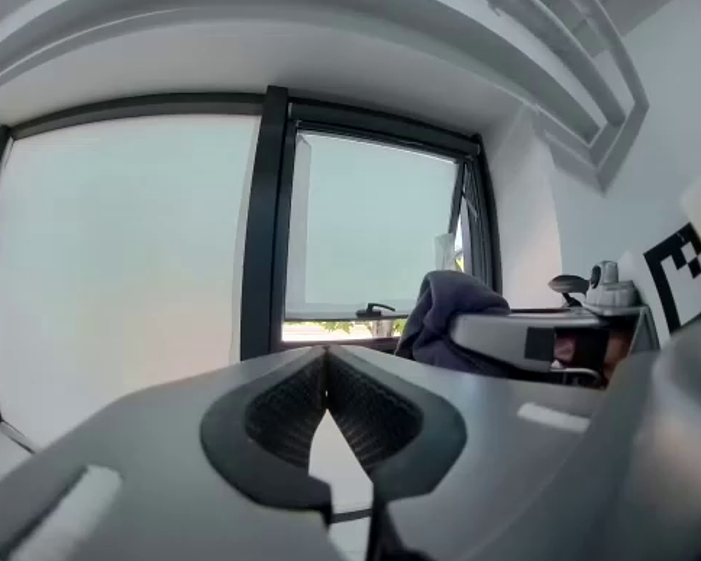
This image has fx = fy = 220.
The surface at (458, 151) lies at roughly 81.4 centimeters from the camera.
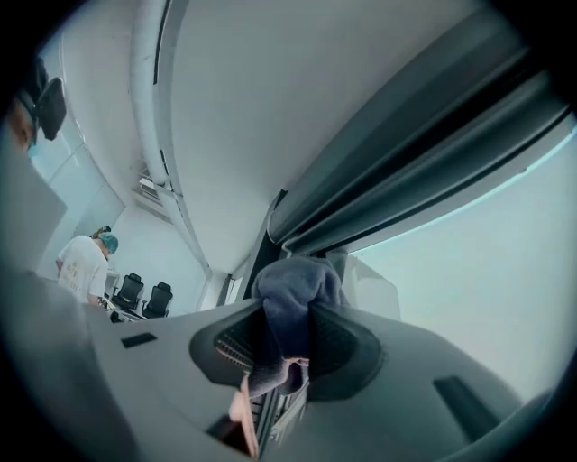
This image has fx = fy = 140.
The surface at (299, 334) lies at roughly 9.3 centimeters from the camera.
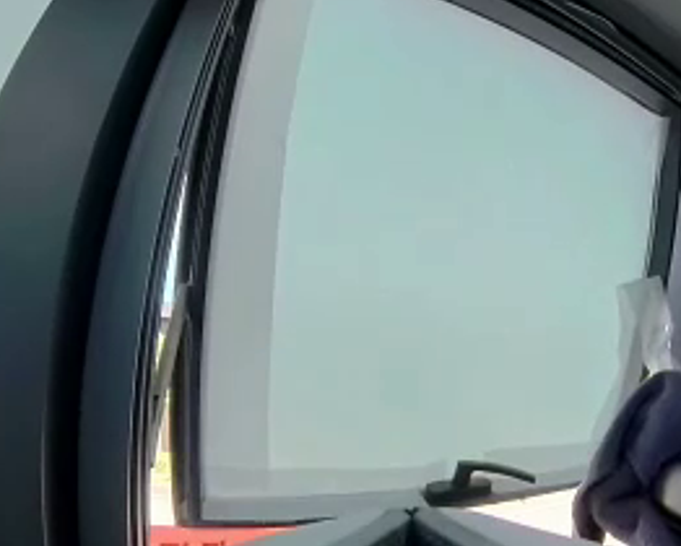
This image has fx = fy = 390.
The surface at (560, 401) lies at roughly 60.0 centimeters from the camera.
